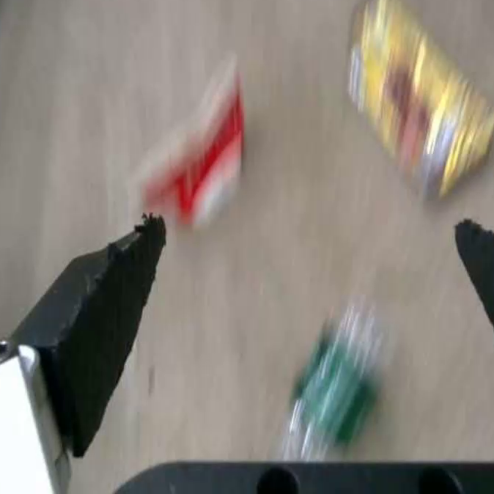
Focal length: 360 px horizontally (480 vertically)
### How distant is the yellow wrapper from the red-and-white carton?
10.1 in

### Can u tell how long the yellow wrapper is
7.6 in

